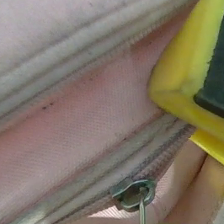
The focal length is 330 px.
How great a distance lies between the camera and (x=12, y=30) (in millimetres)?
69

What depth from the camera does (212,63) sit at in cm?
6.7

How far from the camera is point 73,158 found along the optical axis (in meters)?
0.081

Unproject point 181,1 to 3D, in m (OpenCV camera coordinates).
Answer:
(0.017, -0.027, 0.080)

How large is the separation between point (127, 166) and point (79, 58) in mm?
32

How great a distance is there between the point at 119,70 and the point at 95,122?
0.56 inches

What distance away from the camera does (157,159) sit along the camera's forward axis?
0.300 ft

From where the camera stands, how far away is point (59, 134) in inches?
3.15

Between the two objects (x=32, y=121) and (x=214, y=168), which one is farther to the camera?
(x=214, y=168)

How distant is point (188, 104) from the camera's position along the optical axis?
0.070 meters

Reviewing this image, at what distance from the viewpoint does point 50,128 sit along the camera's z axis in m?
0.080

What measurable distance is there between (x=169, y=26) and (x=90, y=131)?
0.033 meters

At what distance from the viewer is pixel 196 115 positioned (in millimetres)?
71

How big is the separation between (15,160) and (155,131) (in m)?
0.036

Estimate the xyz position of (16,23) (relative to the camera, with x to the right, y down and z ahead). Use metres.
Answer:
(-0.019, -0.018, 0.070)

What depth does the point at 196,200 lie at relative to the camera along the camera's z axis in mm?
108

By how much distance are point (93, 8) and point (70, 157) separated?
35mm

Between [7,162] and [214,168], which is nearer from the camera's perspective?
[7,162]

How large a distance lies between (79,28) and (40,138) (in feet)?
0.088

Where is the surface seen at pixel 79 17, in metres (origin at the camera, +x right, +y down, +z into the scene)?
(-0.007, -0.020, 0.072)
